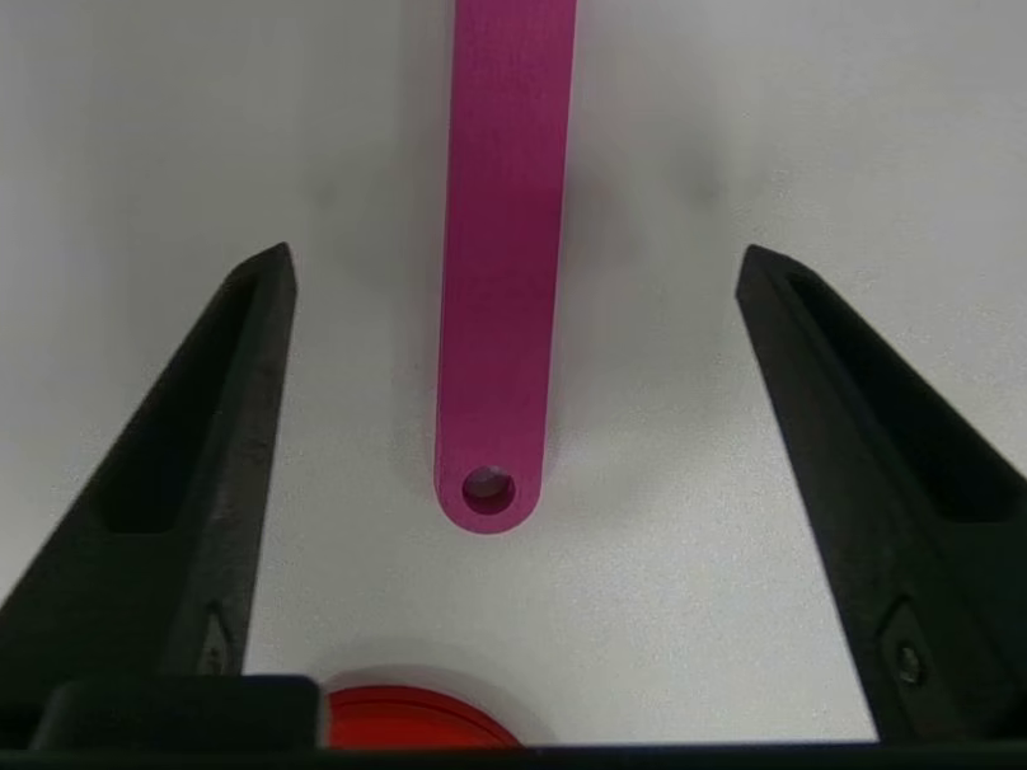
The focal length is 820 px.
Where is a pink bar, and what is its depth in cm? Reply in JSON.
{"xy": [497, 272], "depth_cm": 12.9}
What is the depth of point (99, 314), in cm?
14.0
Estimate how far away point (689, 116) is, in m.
0.14
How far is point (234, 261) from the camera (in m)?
0.14
